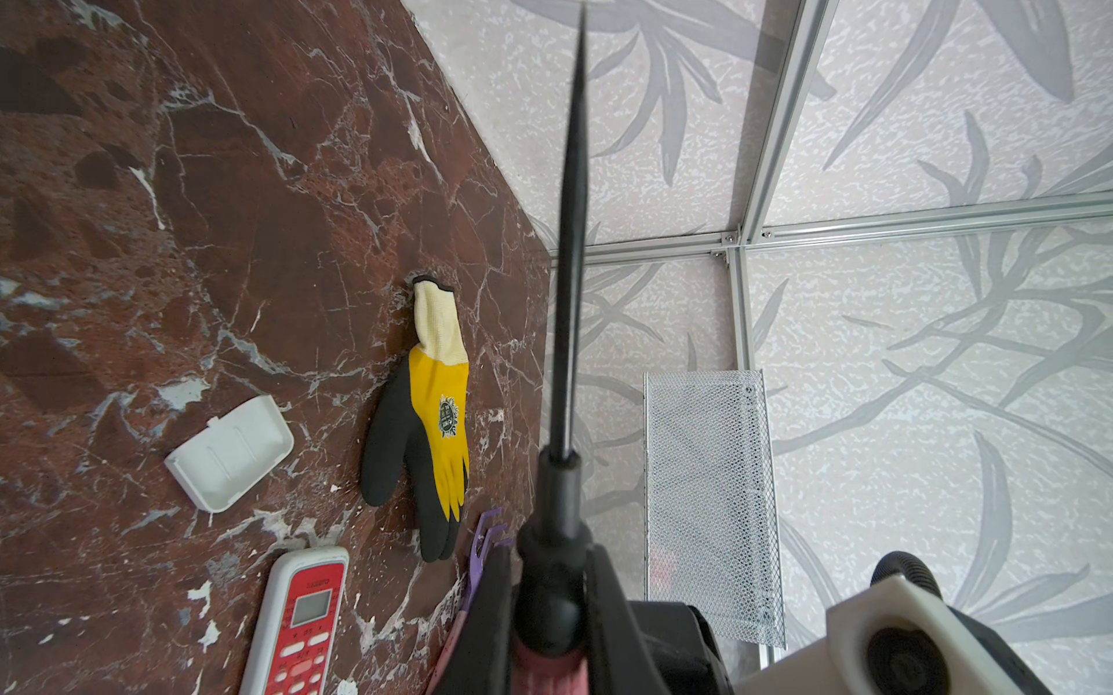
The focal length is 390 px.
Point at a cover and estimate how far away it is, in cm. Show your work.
Location: (229, 453)
Edges: (209, 421), (258, 481)
Span in pixels = √((258 - 209)² + (481 - 421)²) = 77 px
Physical span ≈ 4.1 cm
Distance = focal length × physical span / span in pixels = 390 × 4.1 / 77 = 20.8 cm
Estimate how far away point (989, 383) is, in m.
0.59
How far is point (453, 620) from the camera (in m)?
0.43
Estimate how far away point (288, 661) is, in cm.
23.5
